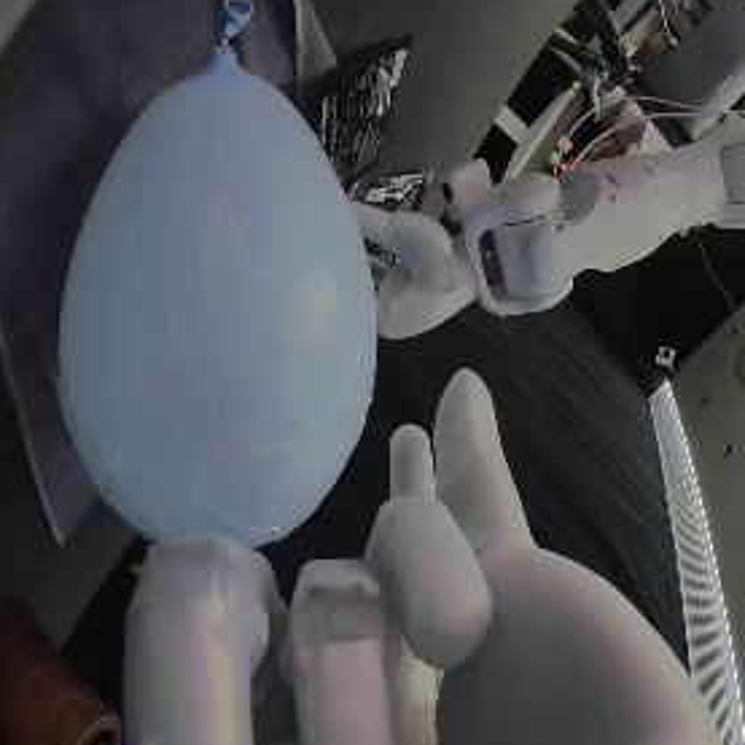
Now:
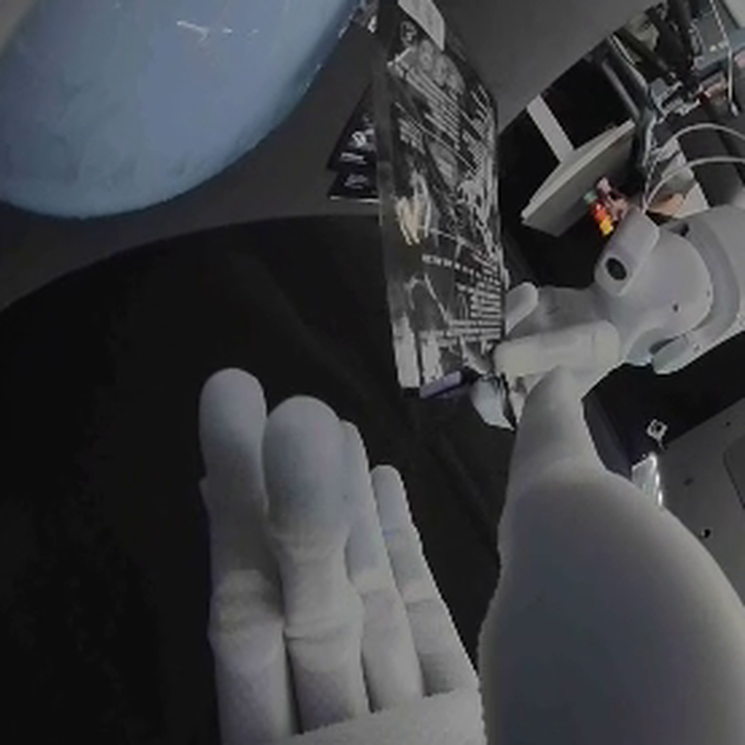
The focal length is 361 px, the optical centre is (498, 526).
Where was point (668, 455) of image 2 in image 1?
[680, 379]
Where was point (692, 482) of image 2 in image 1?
[708, 401]
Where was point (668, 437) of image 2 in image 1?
[678, 360]
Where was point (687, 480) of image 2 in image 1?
[703, 400]
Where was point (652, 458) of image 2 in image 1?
[666, 385]
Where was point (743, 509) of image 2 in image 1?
out of view
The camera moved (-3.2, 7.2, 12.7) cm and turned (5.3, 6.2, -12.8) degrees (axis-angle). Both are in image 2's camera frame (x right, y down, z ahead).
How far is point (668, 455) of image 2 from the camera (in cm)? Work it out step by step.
Match in image 1: (680, 379)
Lens distortion: too large to triangulate
Estimated depth ≈ 266.1 cm
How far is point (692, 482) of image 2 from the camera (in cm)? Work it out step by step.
Match in image 1: (708, 401)
Lens distortion: too large to triangulate
Estimated depth ≈ 227.4 cm
